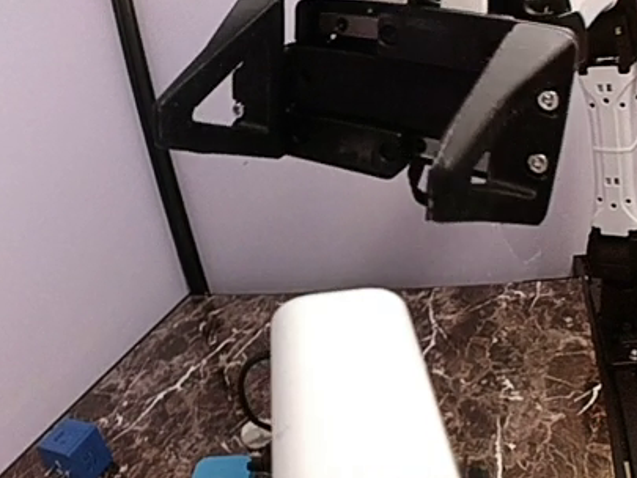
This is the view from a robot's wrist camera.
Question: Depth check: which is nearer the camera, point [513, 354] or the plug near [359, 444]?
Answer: plug near [359, 444]

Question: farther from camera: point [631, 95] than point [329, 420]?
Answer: Yep

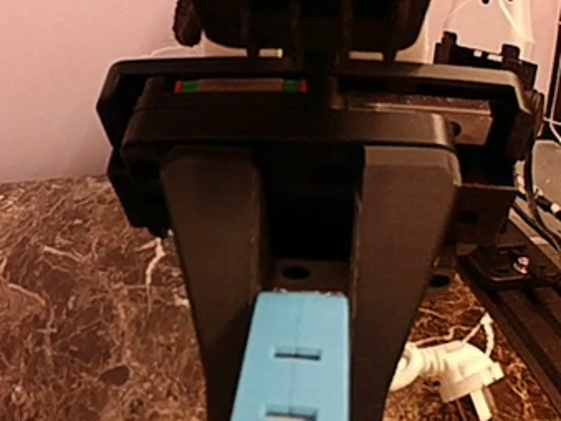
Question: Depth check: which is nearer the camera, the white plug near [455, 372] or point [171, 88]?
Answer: point [171, 88]

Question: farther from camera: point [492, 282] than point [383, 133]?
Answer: Yep

